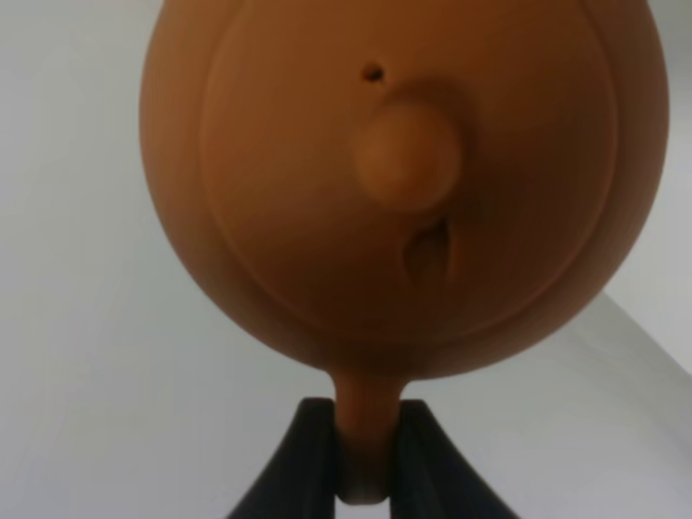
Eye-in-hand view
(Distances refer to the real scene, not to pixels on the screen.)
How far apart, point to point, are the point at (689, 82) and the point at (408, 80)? about 5.5 in
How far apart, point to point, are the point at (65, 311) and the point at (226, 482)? about 5.5 in
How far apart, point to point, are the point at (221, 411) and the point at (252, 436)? about 1.0 in
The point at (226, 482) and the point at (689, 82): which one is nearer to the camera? the point at (689, 82)
